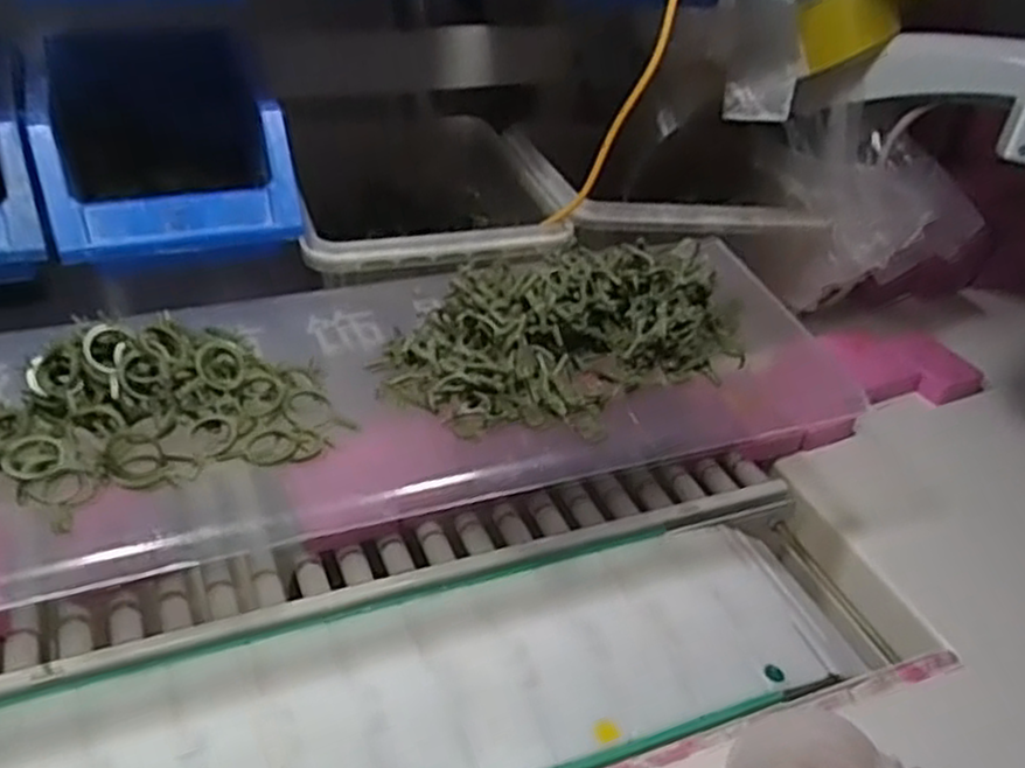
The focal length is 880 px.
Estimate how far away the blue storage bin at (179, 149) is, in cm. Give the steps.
Edges: (29, 147), (288, 147)
Actual size ~ 14.8 cm
Apparent size = 288 - 29 = 259 px
Distance from the camera = focal length * actual size / apparent size = 880 * 14.8 / 259 = 50.3 cm
